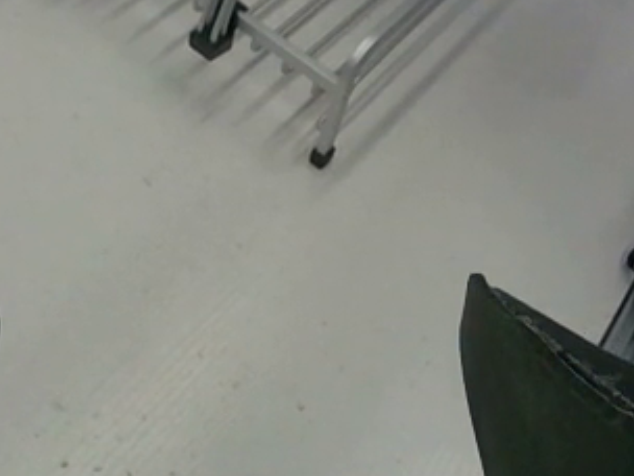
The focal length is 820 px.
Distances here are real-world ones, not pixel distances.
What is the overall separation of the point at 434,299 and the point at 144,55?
9.68 inches

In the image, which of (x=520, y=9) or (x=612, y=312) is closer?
(x=612, y=312)

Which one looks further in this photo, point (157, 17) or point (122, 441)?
point (157, 17)

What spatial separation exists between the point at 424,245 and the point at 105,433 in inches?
8.61

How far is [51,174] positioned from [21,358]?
115mm

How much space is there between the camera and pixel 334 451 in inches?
16.79

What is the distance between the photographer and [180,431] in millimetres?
413

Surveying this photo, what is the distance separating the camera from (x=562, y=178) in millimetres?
555

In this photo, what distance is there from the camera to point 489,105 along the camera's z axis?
0.575 metres

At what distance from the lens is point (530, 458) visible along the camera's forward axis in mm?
114

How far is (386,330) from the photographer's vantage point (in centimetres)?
46.8

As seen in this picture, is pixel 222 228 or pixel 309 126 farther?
pixel 309 126

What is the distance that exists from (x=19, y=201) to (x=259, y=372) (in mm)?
169

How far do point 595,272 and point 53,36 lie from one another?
15.00 inches

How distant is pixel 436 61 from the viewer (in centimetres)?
58.5

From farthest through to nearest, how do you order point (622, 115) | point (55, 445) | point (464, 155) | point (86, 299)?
point (622, 115), point (464, 155), point (86, 299), point (55, 445)

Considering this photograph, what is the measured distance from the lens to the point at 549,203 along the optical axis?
0.542m

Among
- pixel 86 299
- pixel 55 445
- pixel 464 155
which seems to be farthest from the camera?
pixel 464 155

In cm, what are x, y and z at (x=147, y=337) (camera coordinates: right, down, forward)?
(-9.2, 5.3, 43.5)

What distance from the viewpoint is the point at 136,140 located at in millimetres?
496

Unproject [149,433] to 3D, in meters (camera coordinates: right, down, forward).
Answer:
(-0.085, 0.098, 0.409)

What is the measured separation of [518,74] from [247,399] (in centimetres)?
32.1

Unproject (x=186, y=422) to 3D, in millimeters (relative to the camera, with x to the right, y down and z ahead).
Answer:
(-67, 94, 416)
